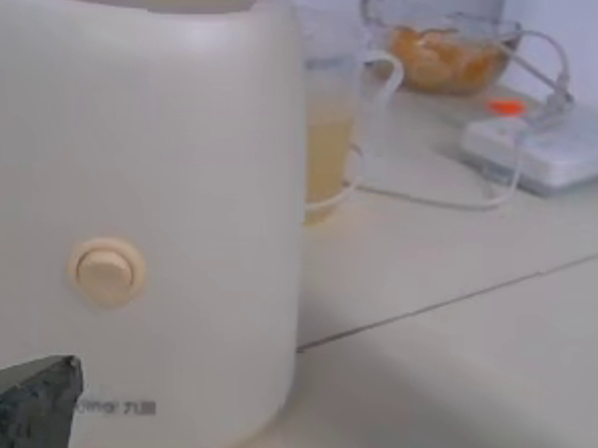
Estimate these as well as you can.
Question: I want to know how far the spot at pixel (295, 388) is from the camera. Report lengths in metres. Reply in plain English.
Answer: The z-distance from the camera to the spot at pixel (295, 388) is 0.326 metres.

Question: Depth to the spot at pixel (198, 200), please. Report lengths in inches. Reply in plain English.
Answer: The spot at pixel (198, 200) appears at a camera distance of 9.2 inches.

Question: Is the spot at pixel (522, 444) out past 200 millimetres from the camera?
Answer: yep

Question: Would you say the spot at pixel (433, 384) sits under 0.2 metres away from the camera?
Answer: nope

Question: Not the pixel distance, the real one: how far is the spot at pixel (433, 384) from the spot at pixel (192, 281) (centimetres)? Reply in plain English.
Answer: From the spot at pixel (433, 384) to the spot at pixel (192, 281) it is 14.5 centimetres.

